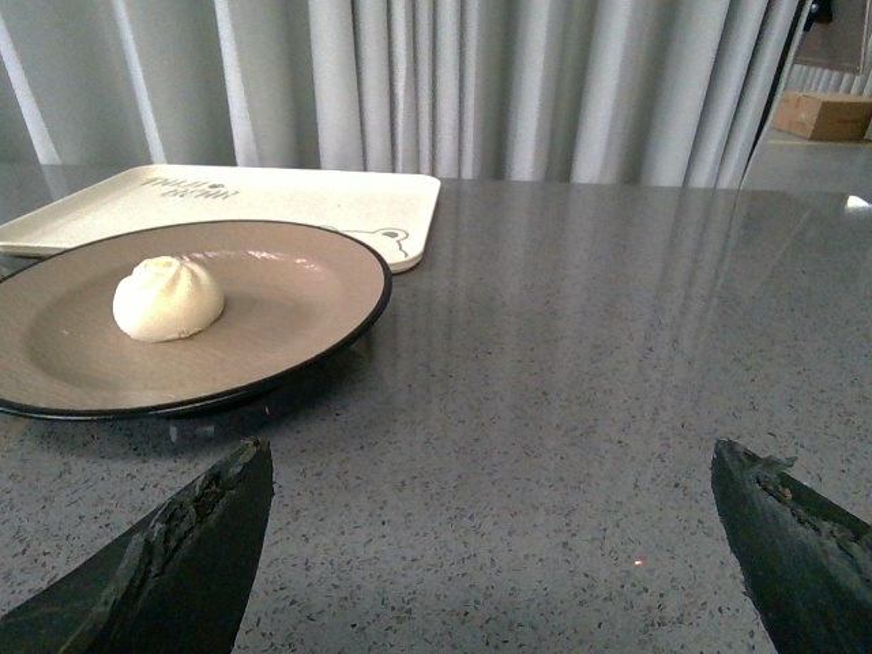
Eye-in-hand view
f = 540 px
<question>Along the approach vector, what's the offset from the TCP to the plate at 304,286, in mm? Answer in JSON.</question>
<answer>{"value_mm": 247}</answer>
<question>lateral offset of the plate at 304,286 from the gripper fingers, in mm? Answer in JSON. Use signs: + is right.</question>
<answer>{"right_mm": -95}</answer>
